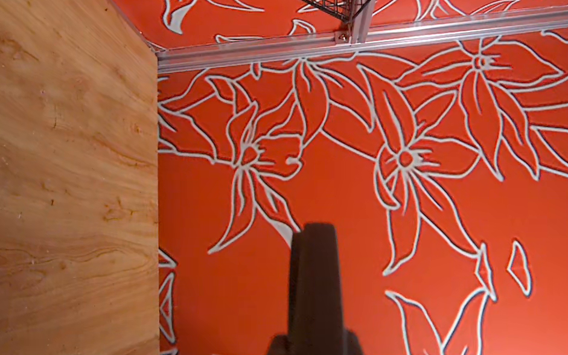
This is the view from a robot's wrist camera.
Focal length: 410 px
The point at (x=346, y=110) lies at roughly 0.793 m from the camera.
From where the picture was taken, the point at (x=405, y=22) is about 0.763 m away.
The point at (x=492, y=175) lies at roughly 0.750 m from the camera.
